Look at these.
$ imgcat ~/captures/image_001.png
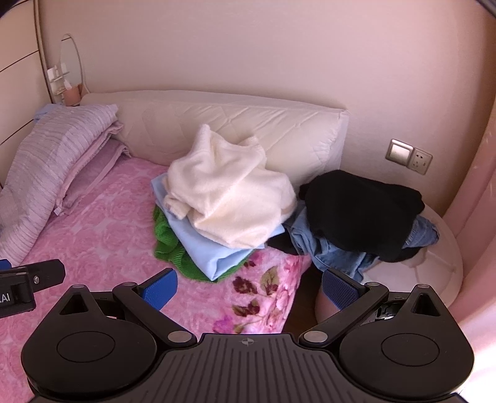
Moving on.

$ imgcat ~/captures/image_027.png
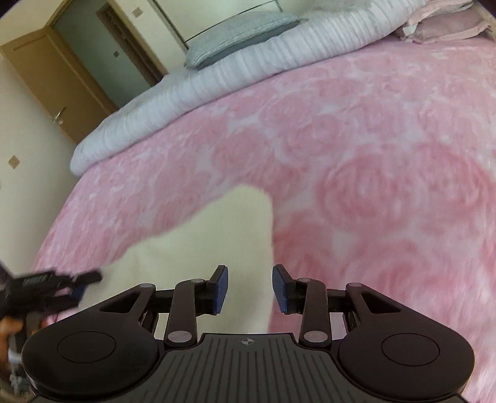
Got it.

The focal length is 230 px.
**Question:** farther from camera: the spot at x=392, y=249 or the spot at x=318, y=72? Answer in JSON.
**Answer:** {"answer": "spot at x=318, y=72"}

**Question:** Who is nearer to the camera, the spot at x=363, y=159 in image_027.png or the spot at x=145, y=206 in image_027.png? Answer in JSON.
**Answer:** {"answer": "spot at x=363, y=159 in image_027.png"}

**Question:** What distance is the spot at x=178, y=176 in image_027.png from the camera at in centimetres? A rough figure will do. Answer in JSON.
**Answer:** {"answer_cm": 43}

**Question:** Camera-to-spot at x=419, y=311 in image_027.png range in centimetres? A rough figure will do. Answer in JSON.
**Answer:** {"answer_cm": 12}

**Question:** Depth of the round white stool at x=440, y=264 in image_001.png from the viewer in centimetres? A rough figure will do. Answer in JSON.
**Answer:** {"answer_cm": 50}

